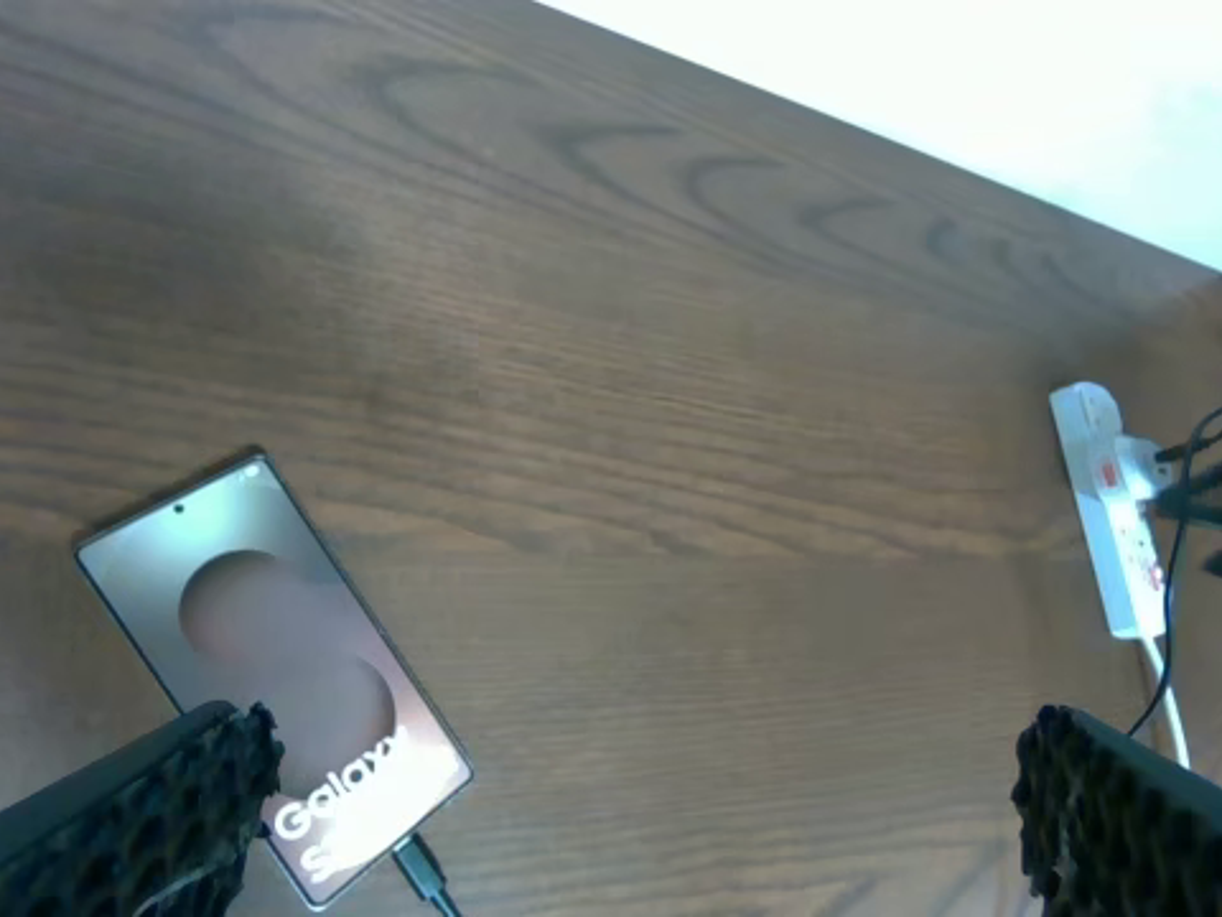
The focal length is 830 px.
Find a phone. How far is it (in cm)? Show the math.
Pixel: (248, 622)
Endpoints: (163, 495), (396, 844)
Span in the image = sqrt((396 - 163)**2 + (844 - 495)**2) = 420 px
Actual span ~ 16.4 cm
Depth = focal length * actual span / span in the image = 830 * 16.4 / 420 = 32.4 cm
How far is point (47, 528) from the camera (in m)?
0.30
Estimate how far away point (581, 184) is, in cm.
49.3
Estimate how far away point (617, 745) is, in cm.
39.7
